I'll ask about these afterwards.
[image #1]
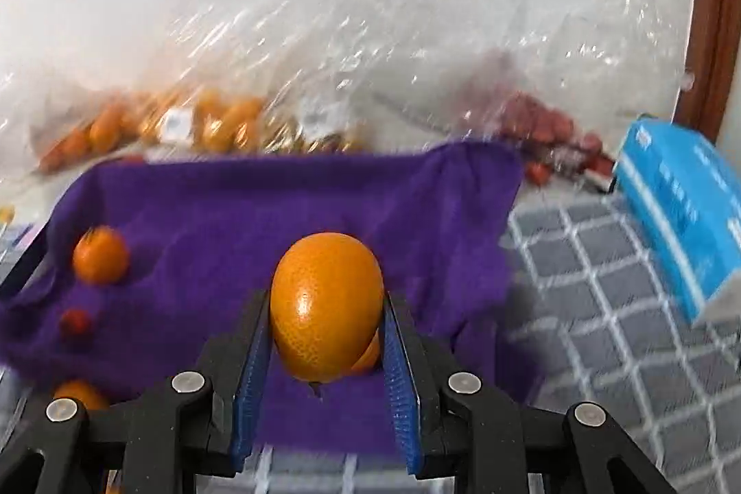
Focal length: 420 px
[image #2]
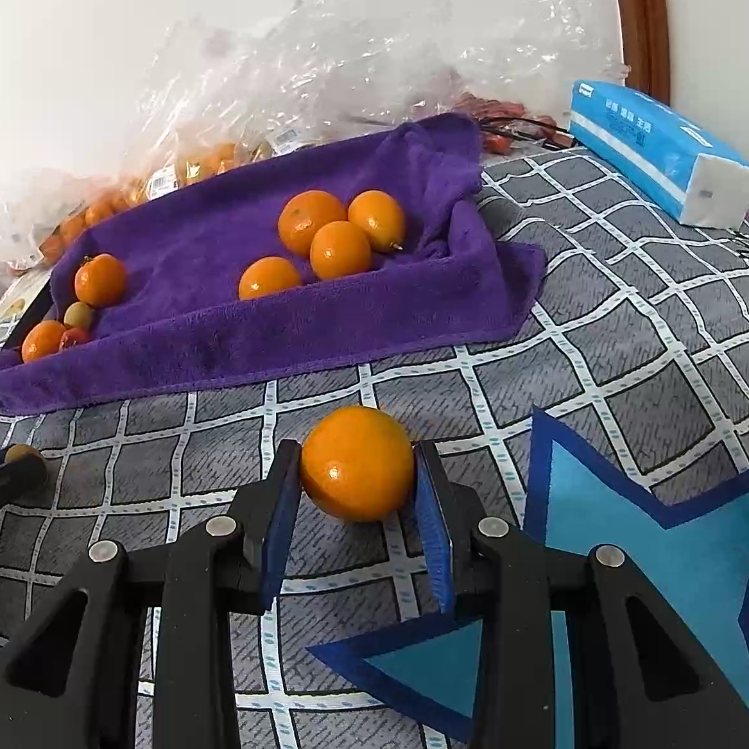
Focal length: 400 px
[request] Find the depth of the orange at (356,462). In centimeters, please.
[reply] 10.1 centimetres
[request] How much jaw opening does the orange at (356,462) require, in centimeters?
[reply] 3.2 centimetres
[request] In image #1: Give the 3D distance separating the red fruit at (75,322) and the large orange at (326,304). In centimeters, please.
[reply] 21.8 centimetres
